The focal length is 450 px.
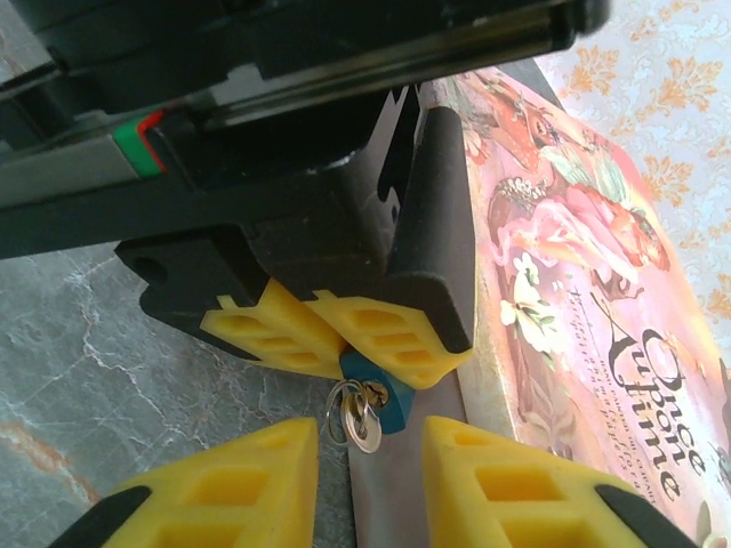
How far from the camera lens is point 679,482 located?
0.515 feet

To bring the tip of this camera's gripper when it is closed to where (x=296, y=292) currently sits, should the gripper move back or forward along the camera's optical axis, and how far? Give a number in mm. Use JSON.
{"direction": "back", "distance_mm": 23}

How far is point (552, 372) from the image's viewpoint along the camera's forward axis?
5.56 inches

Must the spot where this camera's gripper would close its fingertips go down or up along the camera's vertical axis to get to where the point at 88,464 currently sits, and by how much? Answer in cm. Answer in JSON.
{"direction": "down", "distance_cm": 2.3}

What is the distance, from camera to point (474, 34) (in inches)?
1.68

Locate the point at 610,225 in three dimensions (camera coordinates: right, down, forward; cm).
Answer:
(11.6, -2.2, 21.4)

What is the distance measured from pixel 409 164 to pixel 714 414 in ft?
0.659

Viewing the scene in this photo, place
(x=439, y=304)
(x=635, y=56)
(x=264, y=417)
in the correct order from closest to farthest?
1. (x=439, y=304)
2. (x=264, y=417)
3. (x=635, y=56)

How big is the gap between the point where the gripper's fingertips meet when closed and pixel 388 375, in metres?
0.016

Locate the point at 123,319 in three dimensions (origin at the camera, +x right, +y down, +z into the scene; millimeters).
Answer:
(-86, 17, 155)

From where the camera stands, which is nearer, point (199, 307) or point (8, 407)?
point (199, 307)

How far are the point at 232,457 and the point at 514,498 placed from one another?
47mm

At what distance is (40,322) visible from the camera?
0.463 feet

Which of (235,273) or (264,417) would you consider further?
(264,417)

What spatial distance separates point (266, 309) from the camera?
82 mm

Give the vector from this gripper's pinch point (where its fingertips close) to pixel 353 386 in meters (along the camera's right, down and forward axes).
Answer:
(-0.004, -0.008, 0.013)

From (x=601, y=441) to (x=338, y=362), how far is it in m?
0.093

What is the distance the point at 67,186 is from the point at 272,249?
1.18 inches

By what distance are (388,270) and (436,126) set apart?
4.5 cm

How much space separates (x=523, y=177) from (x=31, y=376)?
0.612ft

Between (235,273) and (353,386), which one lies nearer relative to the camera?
(235,273)

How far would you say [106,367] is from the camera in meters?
0.146

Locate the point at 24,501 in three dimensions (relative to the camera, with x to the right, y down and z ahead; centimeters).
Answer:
(-9.5, 6.4, 12.2)

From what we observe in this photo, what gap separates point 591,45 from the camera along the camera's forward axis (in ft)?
1.595

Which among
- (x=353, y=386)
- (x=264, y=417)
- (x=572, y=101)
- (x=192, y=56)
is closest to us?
(x=192, y=56)

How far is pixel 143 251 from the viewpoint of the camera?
0.074 m

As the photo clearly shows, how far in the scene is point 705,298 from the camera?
46.9 cm
